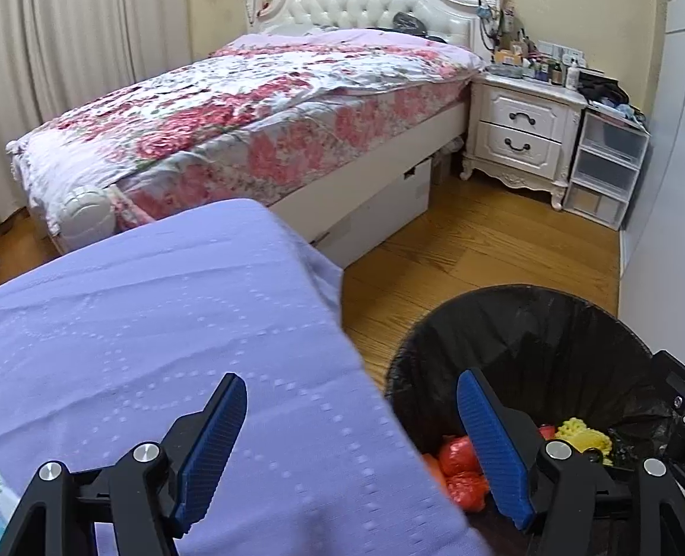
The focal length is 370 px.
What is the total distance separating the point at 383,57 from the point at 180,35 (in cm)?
229.1

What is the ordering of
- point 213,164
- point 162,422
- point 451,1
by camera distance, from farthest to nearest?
point 451,1 > point 213,164 > point 162,422

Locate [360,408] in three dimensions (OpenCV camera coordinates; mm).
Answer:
(8, 64, 171)

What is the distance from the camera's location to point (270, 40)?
6.140 ft

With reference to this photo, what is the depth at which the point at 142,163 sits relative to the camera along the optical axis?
0.515 m

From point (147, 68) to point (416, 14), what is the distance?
6.873 feet

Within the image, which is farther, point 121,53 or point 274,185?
point 121,53

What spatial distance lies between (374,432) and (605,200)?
176.9 cm

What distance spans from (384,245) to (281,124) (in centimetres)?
72.4

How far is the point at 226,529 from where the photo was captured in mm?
125

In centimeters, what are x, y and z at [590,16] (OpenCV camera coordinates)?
(123.9, -134.1, 115.3)

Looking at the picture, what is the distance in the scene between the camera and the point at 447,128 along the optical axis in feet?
4.715

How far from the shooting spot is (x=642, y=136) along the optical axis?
3.566ft

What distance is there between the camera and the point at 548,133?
52.62 inches

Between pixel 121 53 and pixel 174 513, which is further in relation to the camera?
pixel 121 53

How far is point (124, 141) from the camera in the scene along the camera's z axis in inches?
20.84

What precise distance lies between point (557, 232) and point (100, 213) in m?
1.595

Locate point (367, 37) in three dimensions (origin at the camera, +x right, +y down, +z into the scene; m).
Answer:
(0.115, -1.199, 1.526)

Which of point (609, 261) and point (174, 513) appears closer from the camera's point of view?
point (174, 513)

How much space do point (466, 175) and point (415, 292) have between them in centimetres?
87.5

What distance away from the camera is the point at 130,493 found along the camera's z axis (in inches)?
2.13

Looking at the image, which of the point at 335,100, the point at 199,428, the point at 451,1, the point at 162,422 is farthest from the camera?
the point at 451,1

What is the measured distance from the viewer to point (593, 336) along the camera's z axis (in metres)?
0.309
